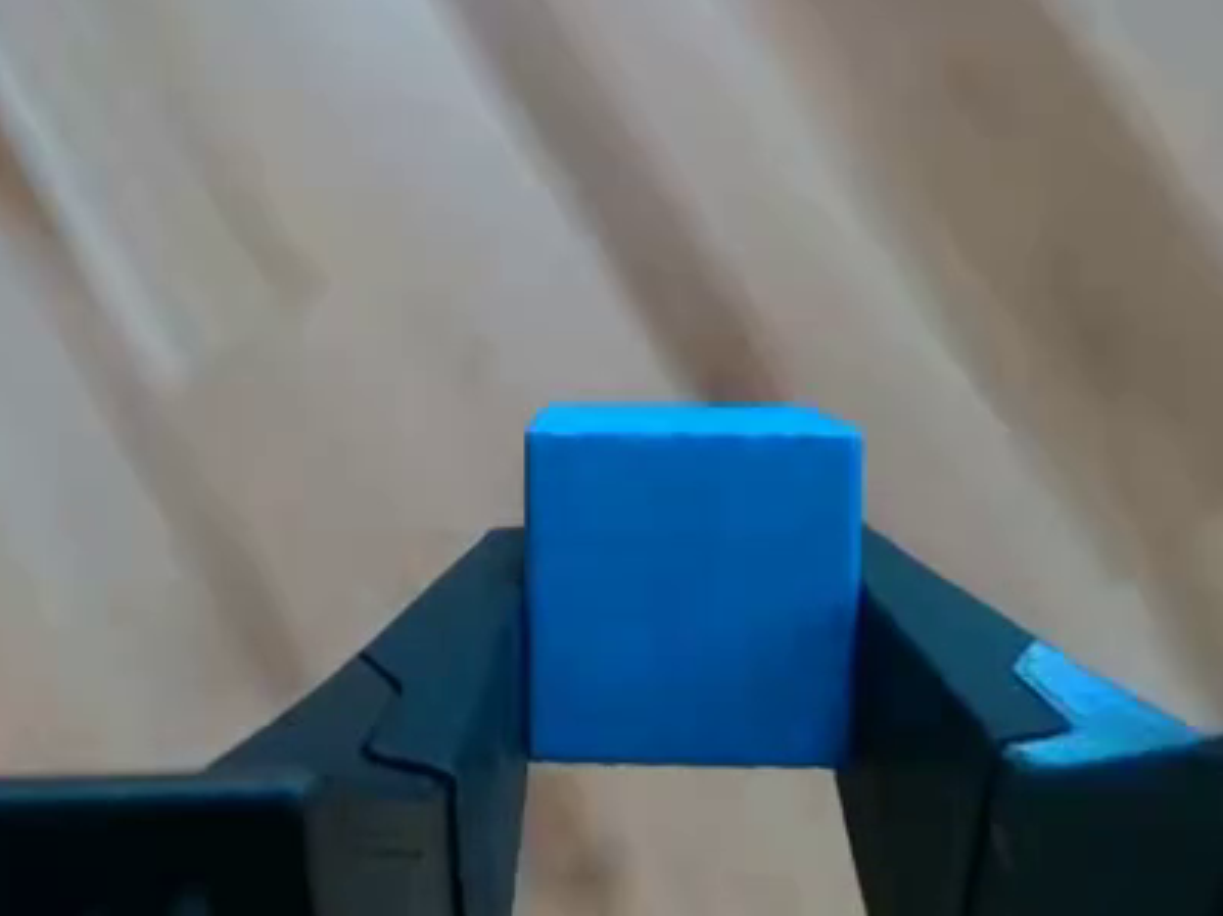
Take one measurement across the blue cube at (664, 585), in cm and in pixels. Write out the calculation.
Real size ≈ 2.8 cm
Opposite edges: (528, 585), (856, 585)
Apparent size = 856 − 528 = 328 px
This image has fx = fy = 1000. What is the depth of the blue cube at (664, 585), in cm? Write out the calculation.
Distance = focal length × real size / apparent size = 1000 × 2.8 / 328 = 8.5 cm
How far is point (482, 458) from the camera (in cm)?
18.4
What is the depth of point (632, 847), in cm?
17.9
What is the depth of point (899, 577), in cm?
9.0
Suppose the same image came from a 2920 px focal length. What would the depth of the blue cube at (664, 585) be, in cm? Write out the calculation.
Distance = focal length × real size / apparent size = 2920 × 2.8 / 328 = 24.9 cm
